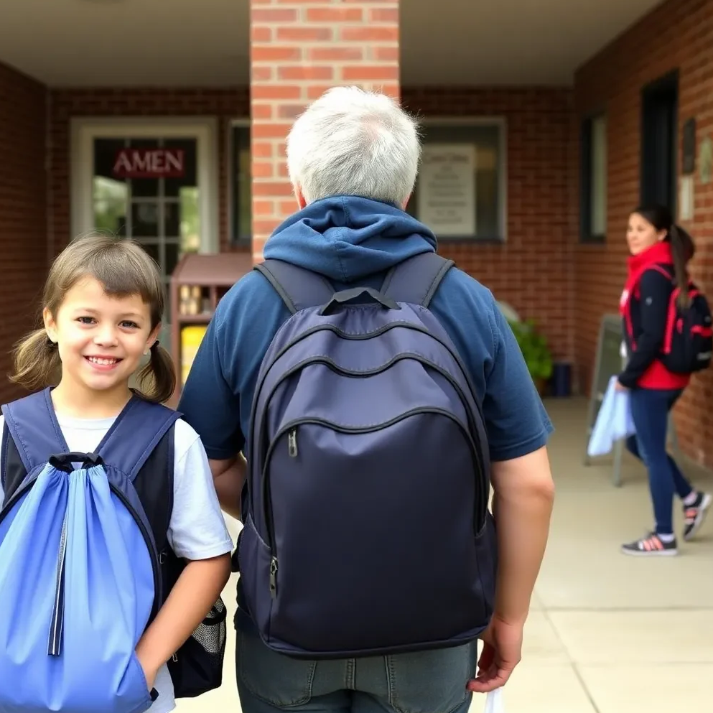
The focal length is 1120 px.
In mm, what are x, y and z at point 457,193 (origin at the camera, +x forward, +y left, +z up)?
(11654, -1047, 1698)

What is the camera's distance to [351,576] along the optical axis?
5.28ft

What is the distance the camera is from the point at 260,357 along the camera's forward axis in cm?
182

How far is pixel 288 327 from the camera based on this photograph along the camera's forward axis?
68.0 inches

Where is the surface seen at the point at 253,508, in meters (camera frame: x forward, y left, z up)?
(1.75, 0.16, -0.24)

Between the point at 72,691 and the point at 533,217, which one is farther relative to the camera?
the point at 533,217

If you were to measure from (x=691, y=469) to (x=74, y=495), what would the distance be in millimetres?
6201

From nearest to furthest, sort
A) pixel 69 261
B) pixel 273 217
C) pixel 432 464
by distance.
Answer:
pixel 432 464 < pixel 69 261 < pixel 273 217

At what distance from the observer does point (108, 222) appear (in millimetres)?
11706

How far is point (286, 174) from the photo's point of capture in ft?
15.7

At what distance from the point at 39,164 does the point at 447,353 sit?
33.8 ft

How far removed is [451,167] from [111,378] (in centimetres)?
1009

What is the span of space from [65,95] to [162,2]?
13.3 feet

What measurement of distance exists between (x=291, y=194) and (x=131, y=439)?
10.0ft

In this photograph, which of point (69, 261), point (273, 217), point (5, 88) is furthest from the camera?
point (5, 88)

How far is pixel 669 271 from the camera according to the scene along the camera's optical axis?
212 inches

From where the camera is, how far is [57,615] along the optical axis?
1.66m

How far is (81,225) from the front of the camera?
11635mm

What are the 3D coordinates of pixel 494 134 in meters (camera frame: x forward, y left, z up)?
(11.66, -1.44, 2.31)

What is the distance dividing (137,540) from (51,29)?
25.1 feet

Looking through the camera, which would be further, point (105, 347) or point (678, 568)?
point (678, 568)

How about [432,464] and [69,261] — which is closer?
[432,464]

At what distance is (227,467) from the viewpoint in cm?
204
